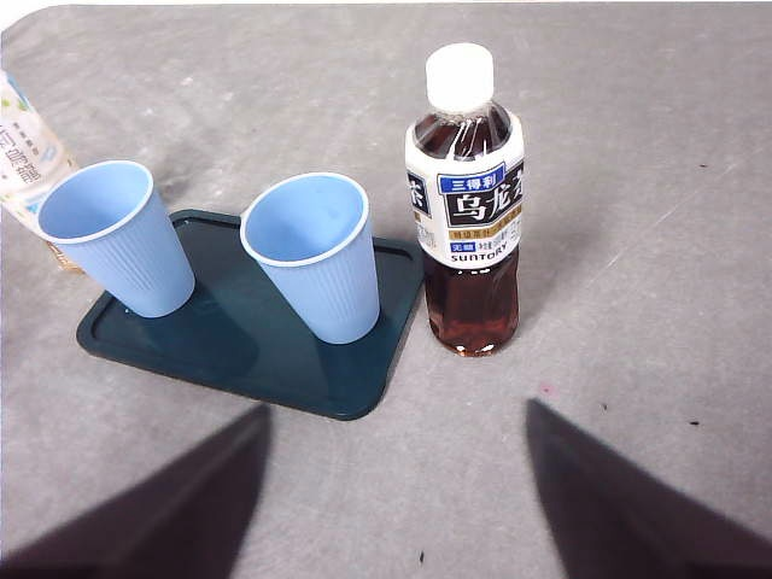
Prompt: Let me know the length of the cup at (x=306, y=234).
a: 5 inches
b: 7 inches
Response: a

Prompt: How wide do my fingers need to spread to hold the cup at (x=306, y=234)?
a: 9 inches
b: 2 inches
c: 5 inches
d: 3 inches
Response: d

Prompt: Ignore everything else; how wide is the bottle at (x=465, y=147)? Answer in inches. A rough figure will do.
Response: 2 inches

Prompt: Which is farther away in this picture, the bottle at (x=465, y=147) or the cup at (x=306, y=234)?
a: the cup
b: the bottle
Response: a

